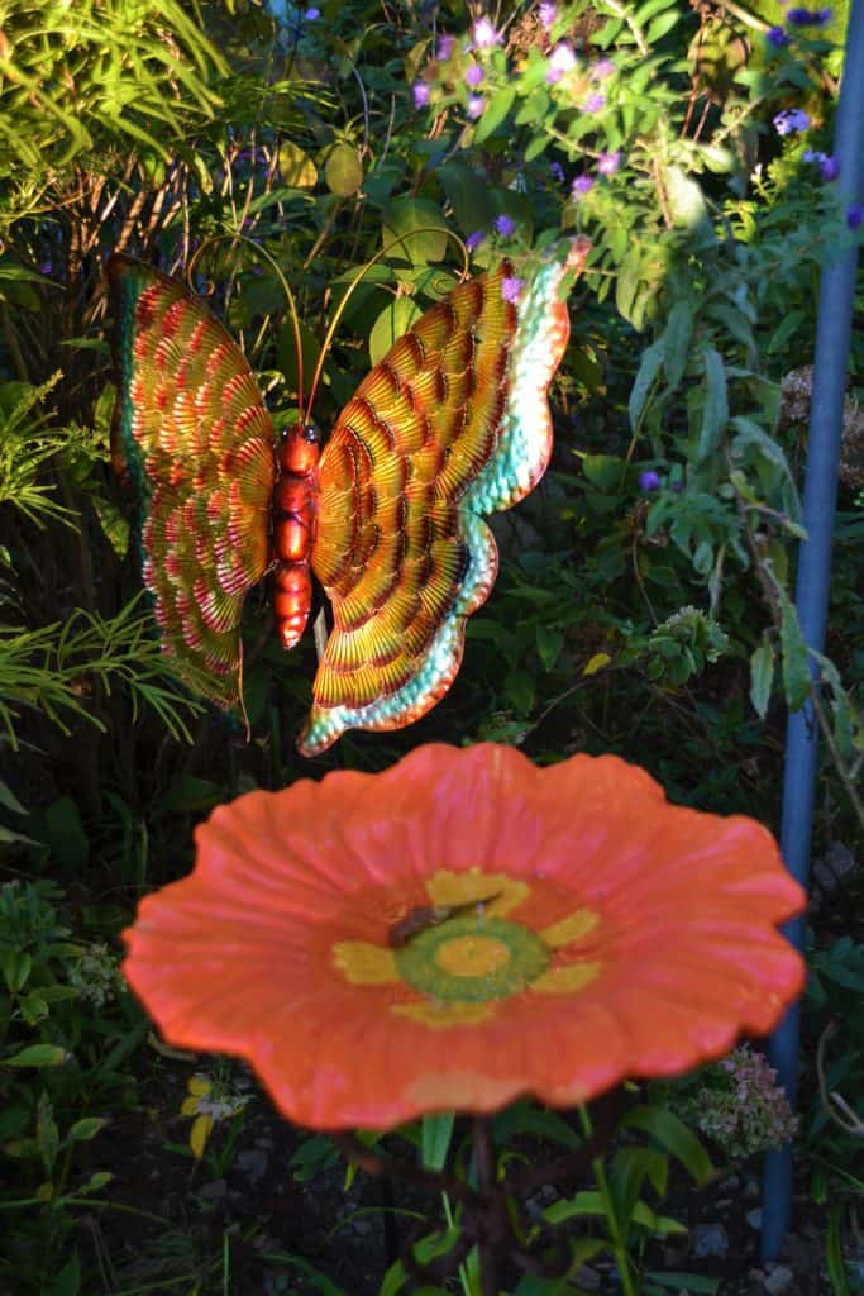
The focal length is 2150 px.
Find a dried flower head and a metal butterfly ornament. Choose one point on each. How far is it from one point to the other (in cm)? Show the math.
Dried flower head: pixel (741, 1105), depth ≈ 133.2 cm
Metal butterfly ornament: pixel (340, 491), depth ≈ 137.8 cm
Difference across the image ≈ 45.8 cm
Depth difference = 137.8 - 133.2 = 4.6 cm
Straight-line distance = sqrt(difference across the image^2 + depth difference^2) = sqrt(45.8^2 + 4.6^2) = 46.0 cm
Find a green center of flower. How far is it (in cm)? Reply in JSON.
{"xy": [473, 959], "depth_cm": 99.7}
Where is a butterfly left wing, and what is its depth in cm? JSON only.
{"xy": [428, 491], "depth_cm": 134.6}
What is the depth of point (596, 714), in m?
1.802
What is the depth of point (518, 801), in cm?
109.0
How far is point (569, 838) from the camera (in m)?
1.063
